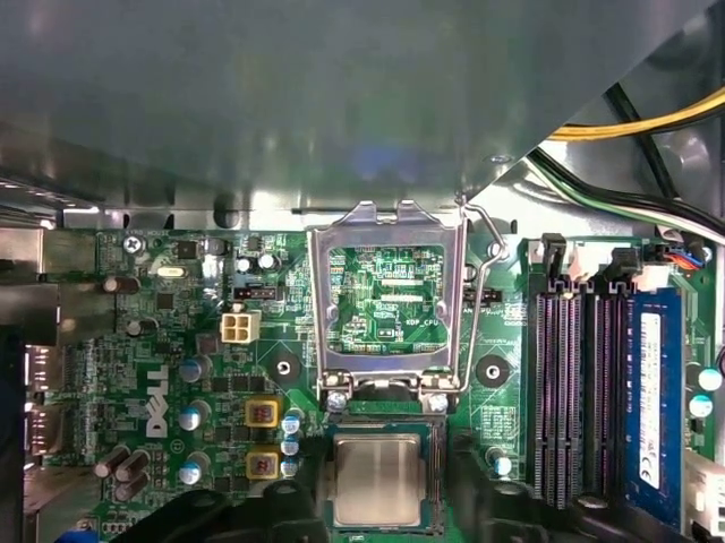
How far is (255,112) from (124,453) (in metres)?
0.143

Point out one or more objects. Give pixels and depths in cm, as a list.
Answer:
- cpu [381,482]: 15.4 cm

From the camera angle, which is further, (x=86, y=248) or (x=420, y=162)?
(x=86, y=248)

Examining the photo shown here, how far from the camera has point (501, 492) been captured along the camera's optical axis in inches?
4.40

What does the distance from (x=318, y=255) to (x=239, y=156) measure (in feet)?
0.158

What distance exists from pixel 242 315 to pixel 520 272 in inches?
3.89

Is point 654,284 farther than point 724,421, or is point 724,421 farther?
point 724,421

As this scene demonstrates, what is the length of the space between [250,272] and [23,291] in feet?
0.224

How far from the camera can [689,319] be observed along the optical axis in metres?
0.160

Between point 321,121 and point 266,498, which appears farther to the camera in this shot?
point 266,498

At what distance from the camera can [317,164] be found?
10.2cm

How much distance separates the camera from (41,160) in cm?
10.2

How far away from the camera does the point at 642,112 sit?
172mm

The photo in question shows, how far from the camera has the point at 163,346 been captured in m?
0.162

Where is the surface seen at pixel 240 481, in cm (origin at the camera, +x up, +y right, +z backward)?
(-7.4, -4.4, -16.2)

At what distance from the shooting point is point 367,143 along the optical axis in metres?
0.086

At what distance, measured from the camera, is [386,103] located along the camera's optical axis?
0.217ft

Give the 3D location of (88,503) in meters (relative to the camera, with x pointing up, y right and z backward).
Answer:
(-0.080, -0.096, -0.156)
